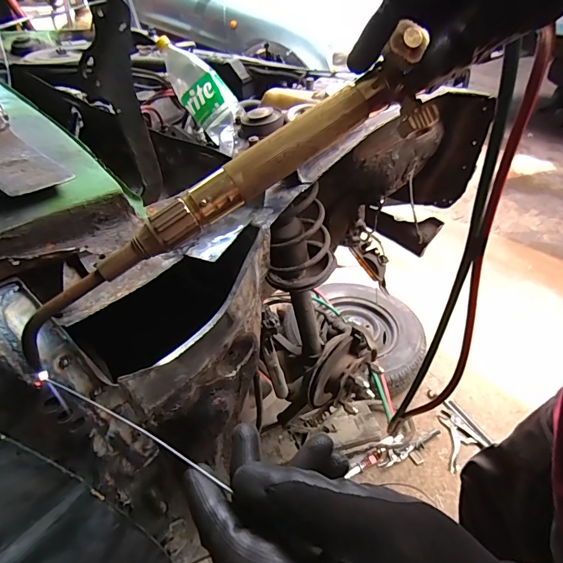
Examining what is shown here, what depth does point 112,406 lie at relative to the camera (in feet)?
1.15

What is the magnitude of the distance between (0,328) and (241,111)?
760 mm

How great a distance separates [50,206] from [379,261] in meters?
1.07

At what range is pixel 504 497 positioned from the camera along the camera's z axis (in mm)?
631

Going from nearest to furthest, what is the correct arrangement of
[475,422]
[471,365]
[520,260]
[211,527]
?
[211,527] → [475,422] → [471,365] → [520,260]

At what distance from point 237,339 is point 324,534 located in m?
0.31

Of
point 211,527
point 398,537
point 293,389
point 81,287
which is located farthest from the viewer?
point 293,389

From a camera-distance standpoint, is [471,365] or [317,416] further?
[471,365]

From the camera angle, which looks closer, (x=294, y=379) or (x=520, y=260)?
(x=294, y=379)

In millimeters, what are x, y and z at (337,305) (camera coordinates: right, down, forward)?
(234, 100, 1640)

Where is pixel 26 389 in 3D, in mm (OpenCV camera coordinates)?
(-176, 74, 273)

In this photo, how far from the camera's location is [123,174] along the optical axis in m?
0.57

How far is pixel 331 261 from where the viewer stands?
772mm

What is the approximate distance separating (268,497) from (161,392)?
233 mm

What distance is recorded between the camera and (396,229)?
1.22 m

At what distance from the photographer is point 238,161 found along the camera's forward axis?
24.7 centimetres

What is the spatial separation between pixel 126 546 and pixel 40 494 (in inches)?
4.34

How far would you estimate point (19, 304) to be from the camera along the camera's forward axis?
0.27 m

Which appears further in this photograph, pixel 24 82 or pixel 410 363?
pixel 410 363

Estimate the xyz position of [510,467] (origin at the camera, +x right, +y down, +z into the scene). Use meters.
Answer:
(0.356, 0.289, 0.614)

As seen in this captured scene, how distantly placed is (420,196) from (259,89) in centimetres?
57.4

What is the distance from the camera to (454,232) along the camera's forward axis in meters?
2.08

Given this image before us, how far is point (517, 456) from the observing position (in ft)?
1.97
